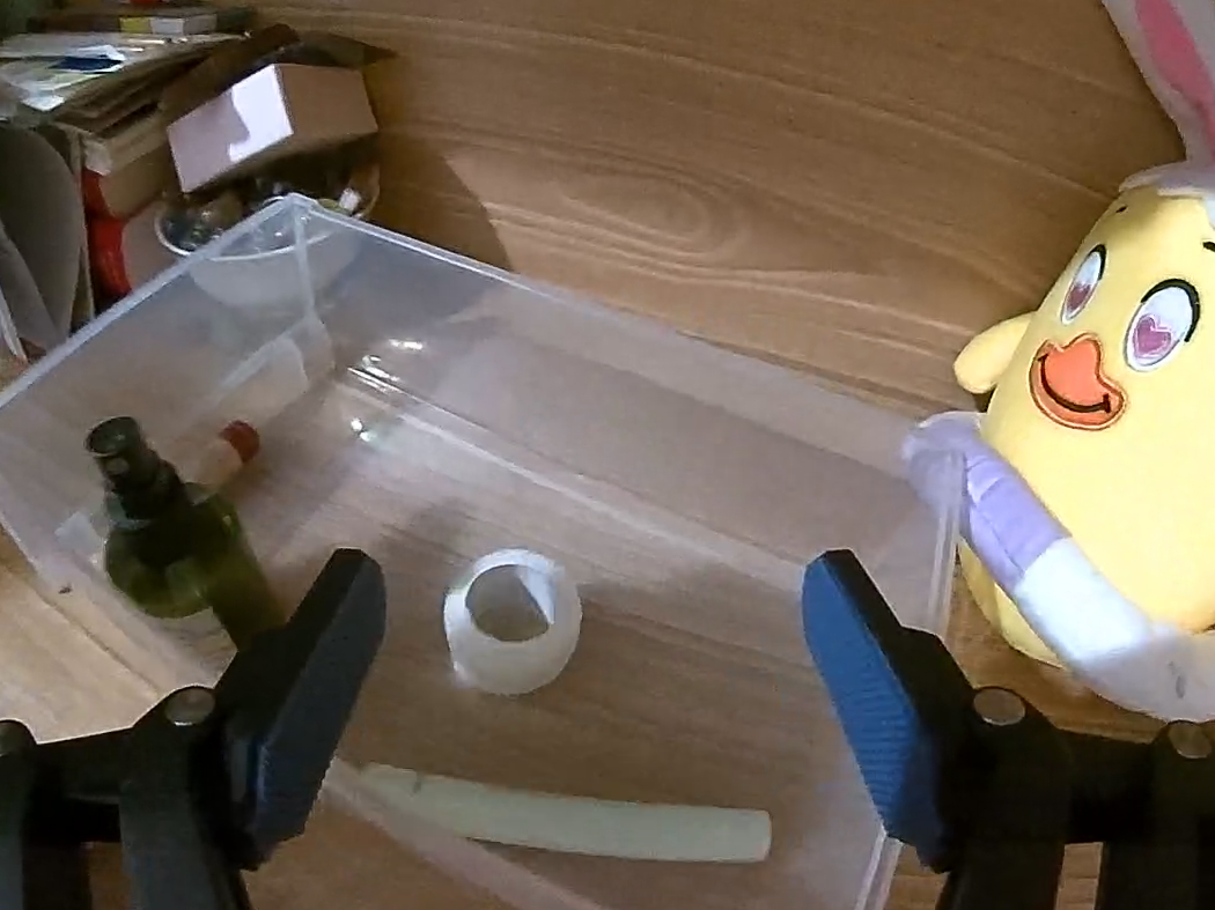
Input: To give the white tape roll more sideways clearance from the yellow bunny-eared plush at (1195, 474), which way should the white tape roll be slid in the image, left or right?
Output: left
Input: If this image were projected onto a thin screen and watched from behind the screen, would the white tape roll appear to the left or right of the yellow bunny-eared plush?
Output: right
Input: Reading the photo as a north-up map, which of the yellow bunny-eared plush or the white tape roll would you reach first when walking in from its northern edge?
Output: the yellow bunny-eared plush
